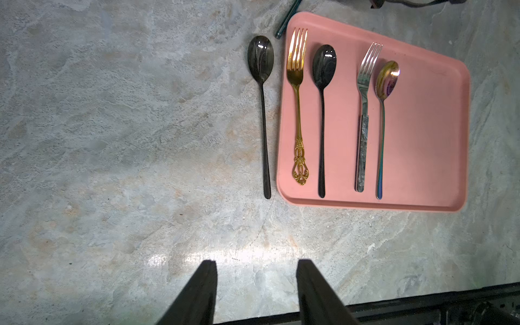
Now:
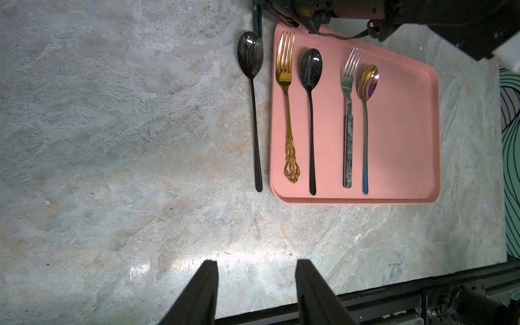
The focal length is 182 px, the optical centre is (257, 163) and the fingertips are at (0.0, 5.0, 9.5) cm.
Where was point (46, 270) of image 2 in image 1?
[69, 269]
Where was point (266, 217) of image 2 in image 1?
[274, 224]
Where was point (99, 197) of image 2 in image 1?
[115, 203]
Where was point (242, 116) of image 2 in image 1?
[251, 122]
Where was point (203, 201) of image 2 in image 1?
[212, 207]
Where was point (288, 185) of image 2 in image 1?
[296, 186]
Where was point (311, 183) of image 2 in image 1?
[320, 186]
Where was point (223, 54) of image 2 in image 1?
[232, 59]
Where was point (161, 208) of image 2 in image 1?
[172, 213]
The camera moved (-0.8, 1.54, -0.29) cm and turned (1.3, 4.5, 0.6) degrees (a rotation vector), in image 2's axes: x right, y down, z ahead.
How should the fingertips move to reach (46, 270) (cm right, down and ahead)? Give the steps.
Same point in image 1: (69, 269)
Lens distortion: small
Corrected for the turn = (69, 269) rotated by (-1.3, -4.5, -0.6) degrees = (35, 287)
Parallax in y = 287 - 270 = 17 px
Pixels from centre = 287 - 163 = 124 px
Depth = (focal length * move down - pixels from centre * move ahead) / parallax = (182 * 1.54 - 124 * (-0.29)) / 17 = (280.28 - (-35.96)) / 17 = 316.24 / 17 = 18.6 cm
Right of the camera: about -21.8 cm
Down from the camera: about 10.3 cm
From the fingertips = (right, down, depth) - fingertips = (-21.8, 10.3, 18.6) - (0.0, 5.0, 9.5) = (-21.8, 5.3, 9.1) cm
Between the fingers? no
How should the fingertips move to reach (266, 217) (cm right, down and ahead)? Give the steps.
Same point in image 1: (274, 224)
Lens distortion: small
Corrected for the turn = (274, 224) rotated by (-1.3, -4.5, -0.6) degrees = (260, 228)
Parallax in y = 228 - 217 = 11 px
Pixels from centre = 228 - 163 = 65 px
Depth = (focal length * move down - pixels from centre * move ahead) / parallax = (182 * 1.54 - 65 * (-0.29)) / 11 = (280.28 - (-18.85)) / 11 = 299.13 / 11 = 27.2 cm
Right of the camera: about 1.3 cm
Down from the camera: about 7.5 cm
From the fingertips = (right, down, depth) - fingertips = (1.3, 7.5, 27.2) - (0.0, 5.0, 9.5) = (1.3, 2.5, 17.7) cm
Between the fingers? no
